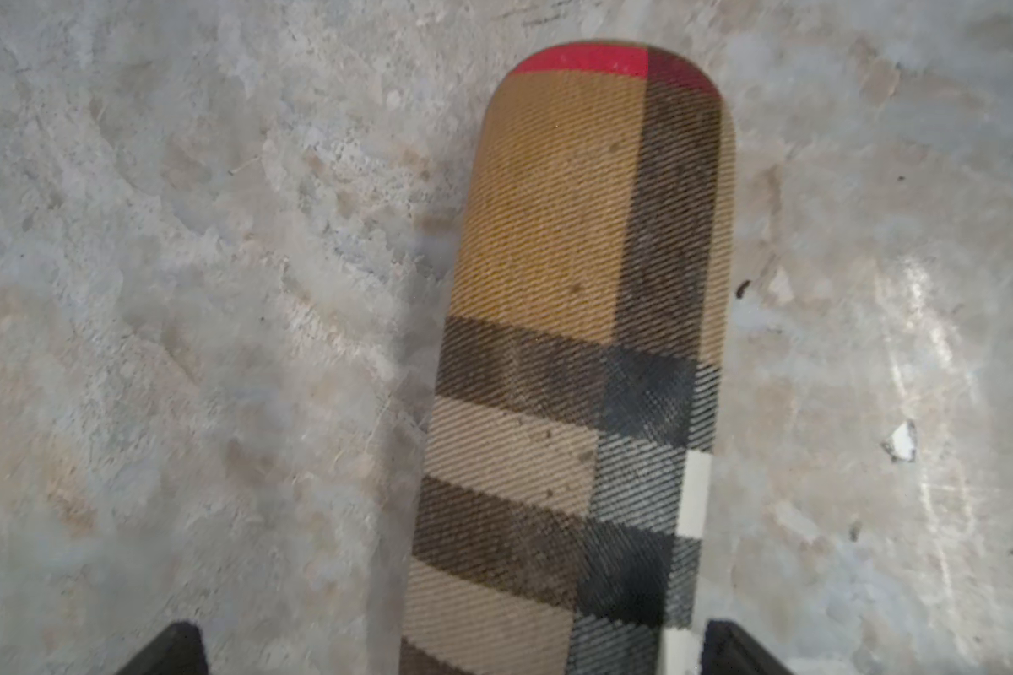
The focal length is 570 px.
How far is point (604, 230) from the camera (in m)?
0.117
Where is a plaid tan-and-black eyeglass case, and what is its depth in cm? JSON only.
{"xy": [571, 421], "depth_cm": 11.5}
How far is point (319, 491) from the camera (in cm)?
16.4
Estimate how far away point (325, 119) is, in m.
0.183
